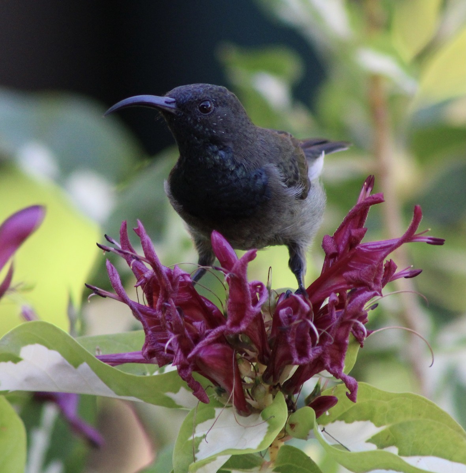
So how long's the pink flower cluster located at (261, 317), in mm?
Approximately 95mm.
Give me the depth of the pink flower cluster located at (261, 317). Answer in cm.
Approximately 24.5cm.
